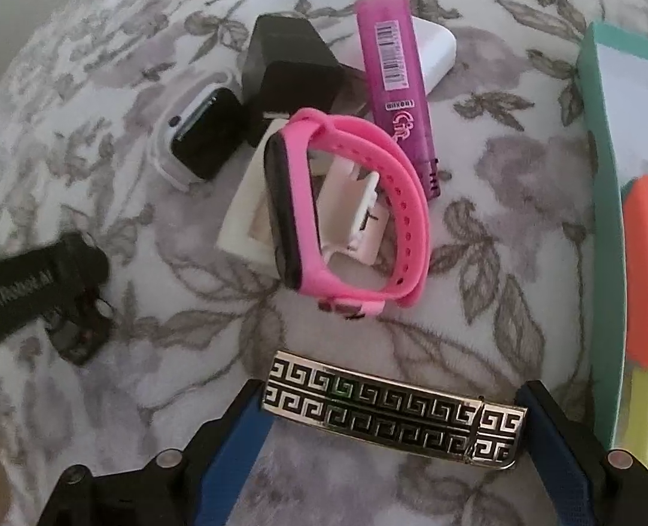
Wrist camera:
How far is pixel 536,432 from where the picture was taken? No need to be exact. Tell me briefly. -> The distance from the camera to pixel 536,432 is 82 mm.
Please tell me the depth of pixel 133,140 as seen from the camera. No need to be exact. Tell me briefly. -> The camera depth at pixel 133,140 is 194 mm.
Could you tell me how far apart pixel 461,85 and pixel 536,432 really are? No need to be exact. Use a full sentence. -> A string stretched from pixel 461,85 to pixel 536,432 would measure 148 mm.
Would you say pixel 323,471 sits under 200 mm away from the camera? -> yes
Pixel 133,140 from pixel 455,299, distance? No need to be exact. Use a full sentence. -> The actual distance between pixel 133,140 and pixel 455,299 is close to 199 mm.
What's the 3D distance pixel 645,121 to pixel 323,471? No need to be exact. Tell me briefly. -> The estimated distance from pixel 323,471 to pixel 645,121 is 211 mm.
